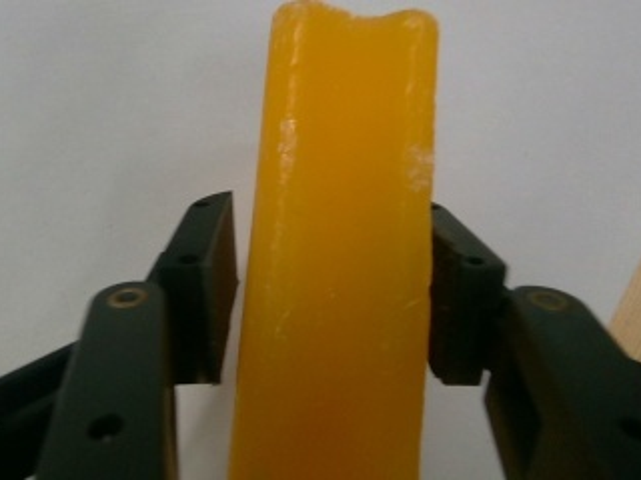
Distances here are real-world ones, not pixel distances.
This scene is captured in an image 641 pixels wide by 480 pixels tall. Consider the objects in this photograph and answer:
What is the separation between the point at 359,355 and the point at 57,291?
0.101 meters

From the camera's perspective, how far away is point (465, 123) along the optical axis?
152mm

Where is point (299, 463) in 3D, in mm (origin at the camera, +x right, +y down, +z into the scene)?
(-4, 38, 74)

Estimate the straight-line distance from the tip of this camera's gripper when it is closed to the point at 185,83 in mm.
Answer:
72

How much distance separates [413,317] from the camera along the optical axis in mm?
78

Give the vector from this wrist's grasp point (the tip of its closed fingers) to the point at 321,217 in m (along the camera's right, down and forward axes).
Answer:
(0.004, 0.000, -0.030)

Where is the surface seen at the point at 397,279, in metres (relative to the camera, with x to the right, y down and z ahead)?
(0.013, 0.007, 0.078)

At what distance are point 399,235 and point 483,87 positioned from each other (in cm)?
10.1

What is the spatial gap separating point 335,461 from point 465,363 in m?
0.030

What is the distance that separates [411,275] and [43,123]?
0.128 metres

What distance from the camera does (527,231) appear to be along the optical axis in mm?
148

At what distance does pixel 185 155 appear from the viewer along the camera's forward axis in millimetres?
138

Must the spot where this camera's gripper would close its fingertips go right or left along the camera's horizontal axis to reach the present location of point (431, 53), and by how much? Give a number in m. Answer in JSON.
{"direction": "right", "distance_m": 0.026}

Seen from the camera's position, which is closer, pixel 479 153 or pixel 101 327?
pixel 101 327

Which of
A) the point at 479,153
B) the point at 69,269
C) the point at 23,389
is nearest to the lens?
the point at 23,389

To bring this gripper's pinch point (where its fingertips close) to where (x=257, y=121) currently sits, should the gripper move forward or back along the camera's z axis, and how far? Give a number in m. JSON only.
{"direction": "forward", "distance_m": 0.036}

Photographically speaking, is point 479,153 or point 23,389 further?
point 479,153

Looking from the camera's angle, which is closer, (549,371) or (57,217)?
(549,371)

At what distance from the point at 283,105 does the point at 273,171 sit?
0.50 inches

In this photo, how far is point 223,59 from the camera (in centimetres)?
14.5

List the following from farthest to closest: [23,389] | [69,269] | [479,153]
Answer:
1. [479,153]
2. [69,269]
3. [23,389]

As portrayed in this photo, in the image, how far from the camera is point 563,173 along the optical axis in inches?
6.03

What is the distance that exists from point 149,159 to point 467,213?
0.105 m

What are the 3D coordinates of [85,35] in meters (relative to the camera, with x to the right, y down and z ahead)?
(-0.080, -0.070, 0.140)

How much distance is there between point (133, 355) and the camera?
0.193ft

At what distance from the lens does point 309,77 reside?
0.082m

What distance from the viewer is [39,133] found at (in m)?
0.133
